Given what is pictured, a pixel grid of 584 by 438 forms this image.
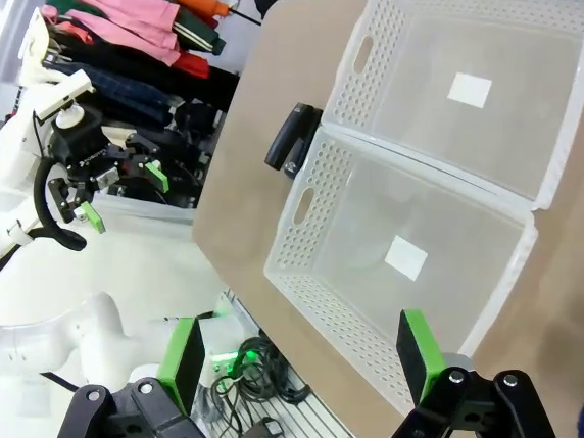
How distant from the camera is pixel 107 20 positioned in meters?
1.283

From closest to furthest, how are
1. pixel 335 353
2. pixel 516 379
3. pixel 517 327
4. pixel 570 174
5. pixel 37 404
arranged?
pixel 516 379 < pixel 570 174 < pixel 517 327 < pixel 335 353 < pixel 37 404

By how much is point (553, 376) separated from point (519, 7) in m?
0.368

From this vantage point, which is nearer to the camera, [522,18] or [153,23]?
[522,18]

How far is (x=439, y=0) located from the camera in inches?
14.60

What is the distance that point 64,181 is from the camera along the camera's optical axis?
407mm

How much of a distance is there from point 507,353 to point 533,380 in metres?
0.039

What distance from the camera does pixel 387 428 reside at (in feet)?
1.277

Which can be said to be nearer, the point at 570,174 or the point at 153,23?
the point at 570,174

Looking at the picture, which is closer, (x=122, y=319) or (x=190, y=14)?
(x=190, y=14)

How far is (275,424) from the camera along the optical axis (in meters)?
0.727

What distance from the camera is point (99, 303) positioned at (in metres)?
0.729

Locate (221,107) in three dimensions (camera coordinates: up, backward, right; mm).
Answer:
(590, -1888, -378)

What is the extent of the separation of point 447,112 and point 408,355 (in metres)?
0.350

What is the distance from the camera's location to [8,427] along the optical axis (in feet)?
5.143

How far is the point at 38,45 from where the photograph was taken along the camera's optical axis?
124.2 cm

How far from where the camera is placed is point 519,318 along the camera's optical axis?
299 millimetres

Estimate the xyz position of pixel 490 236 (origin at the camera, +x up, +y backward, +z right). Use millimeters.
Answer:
(-18, -335, 199)

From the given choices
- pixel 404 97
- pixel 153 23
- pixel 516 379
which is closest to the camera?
pixel 516 379

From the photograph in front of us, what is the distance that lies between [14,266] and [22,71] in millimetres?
917

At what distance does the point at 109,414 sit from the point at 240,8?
350.5 cm

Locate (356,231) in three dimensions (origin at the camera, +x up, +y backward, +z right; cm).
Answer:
(-1.6, -47.8, 8.4)

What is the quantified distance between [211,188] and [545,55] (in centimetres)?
70.0
